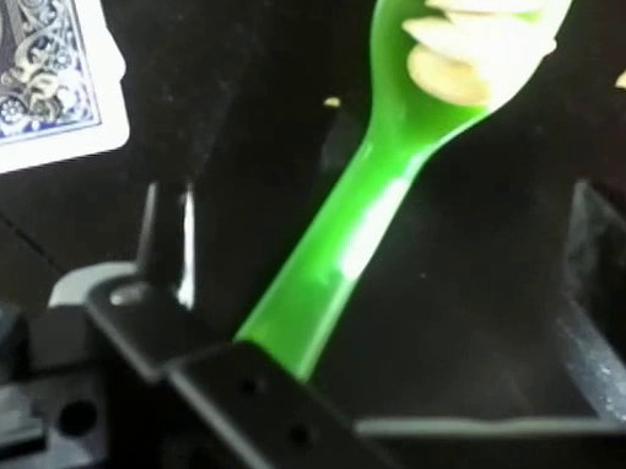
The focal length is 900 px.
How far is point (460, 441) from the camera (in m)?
0.10
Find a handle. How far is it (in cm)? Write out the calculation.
Pixel: (293, 318)
Endpoints: (305, 233), (365, 266)
Apparent size = sqrt((365 - 305)^2 + (266 - 233)^2) = 68 px
True size: about 1.3 cm
Distance from the camera = focal length * true size / apparent size = 900 * 1.3 / 68 = 17.2 cm
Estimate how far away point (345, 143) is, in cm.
18.1
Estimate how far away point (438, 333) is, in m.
0.19
